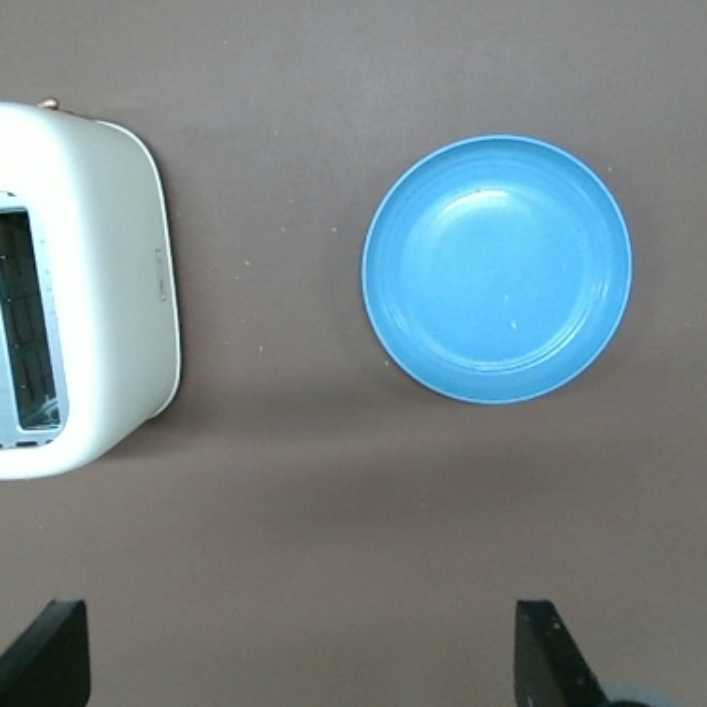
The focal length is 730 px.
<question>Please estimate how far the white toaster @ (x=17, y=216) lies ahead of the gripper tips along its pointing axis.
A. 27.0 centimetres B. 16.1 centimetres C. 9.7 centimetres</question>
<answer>A</answer>
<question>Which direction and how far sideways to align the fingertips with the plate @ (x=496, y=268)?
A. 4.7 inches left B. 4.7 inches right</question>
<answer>B</answer>
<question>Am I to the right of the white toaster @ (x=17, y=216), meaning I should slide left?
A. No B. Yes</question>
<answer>B</answer>
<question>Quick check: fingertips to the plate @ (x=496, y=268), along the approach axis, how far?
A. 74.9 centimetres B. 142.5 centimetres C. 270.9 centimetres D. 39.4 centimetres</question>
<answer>D</answer>
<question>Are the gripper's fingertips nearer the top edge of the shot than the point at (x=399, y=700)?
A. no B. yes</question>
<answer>B</answer>
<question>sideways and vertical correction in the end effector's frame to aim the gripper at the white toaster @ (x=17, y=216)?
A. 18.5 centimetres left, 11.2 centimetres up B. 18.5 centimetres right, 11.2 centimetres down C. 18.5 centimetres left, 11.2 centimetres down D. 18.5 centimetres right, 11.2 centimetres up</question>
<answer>A</answer>
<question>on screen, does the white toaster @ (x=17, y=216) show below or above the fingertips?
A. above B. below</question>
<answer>A</answer>
